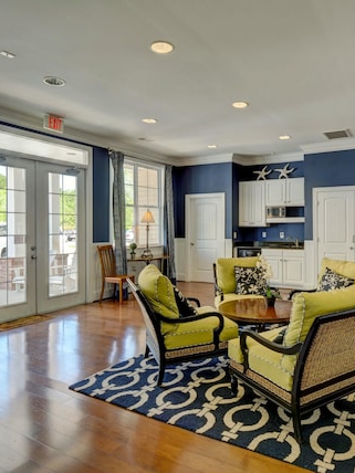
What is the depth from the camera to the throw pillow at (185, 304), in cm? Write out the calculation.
Opposite edges: (174, 286), (184, 317)
True size parallel to the image plane ≈ 28.9 cm
Apparent size = √((184 - 174)² + (317 - 286)²) = 33 px
Focal length ≈ 350 px
Depth = focal length × true size / apparent size = 350 × 28.9 / 33 = 306.5 cm
